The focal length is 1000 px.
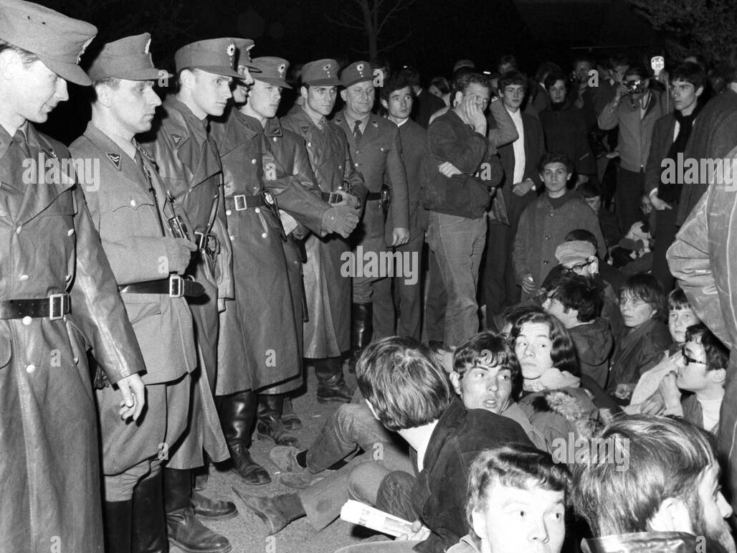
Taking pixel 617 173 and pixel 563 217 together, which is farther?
pixel 617 173

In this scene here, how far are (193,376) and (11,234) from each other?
1.41m

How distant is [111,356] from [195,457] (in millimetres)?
1062

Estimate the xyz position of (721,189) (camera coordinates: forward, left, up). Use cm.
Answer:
(259, -92, 23)

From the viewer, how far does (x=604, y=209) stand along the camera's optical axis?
10243 millimetres

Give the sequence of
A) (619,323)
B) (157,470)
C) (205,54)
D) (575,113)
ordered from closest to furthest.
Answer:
(157,470), (205,54), (619,323), (575,113)

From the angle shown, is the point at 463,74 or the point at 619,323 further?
the point at 463,74

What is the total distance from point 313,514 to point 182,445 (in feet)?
2.01

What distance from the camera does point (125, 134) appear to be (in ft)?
12.4

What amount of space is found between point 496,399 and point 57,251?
165cm

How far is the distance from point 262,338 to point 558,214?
258cm

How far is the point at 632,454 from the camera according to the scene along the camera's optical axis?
7.38ft

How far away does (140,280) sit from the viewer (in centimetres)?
368

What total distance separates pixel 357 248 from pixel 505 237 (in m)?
1.47

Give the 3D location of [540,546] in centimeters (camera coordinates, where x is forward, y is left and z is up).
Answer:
(233, -41, -64)

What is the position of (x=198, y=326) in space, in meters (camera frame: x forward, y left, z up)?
(4.37, 0.75, -0.22)

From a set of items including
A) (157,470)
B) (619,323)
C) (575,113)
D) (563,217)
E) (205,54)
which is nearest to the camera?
(157,470)

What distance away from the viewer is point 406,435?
11.1 ft

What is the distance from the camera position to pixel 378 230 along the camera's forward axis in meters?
6.77

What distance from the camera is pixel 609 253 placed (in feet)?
26.0

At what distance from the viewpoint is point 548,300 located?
5289 mm

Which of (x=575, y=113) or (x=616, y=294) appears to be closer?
(x=616, y=294)

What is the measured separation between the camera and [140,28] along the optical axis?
12.0m
